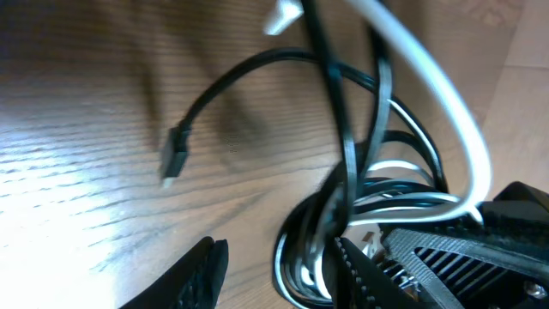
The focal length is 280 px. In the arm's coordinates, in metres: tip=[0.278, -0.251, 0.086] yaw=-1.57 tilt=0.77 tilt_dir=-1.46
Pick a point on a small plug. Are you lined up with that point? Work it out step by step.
Small plug: at (176, 151)
Going straight down, the gripper lands at: (158, 167)
Offset right in the image ≈ 0.011 m
Offset up in the image ≈ 0.007 m
Image right, in the arm's axes = (cos(yaw), sin(yaw)) = (cos(-1.57), sin(-1.57)) = (0.001, -1.000)
Image up, in the arm's axes = (-sin(yaw), cos(yaw)) = (1.000, 0.001)
Move = offset right · image right + offset up · image up = 0.011 · (0.001, -1.000) + 0.007 · (1.000, 0.001) = (0.007, -0.011) m
Target = tip + move = (0.278, -0.251) + (0.007, -0.011) = (0.285, -0.262) m
Length of the move = √(0.007² + (-0.011)²) = 0.013 m
Lined up (within 0.02 m)? 0.013 < 0.02, so yes
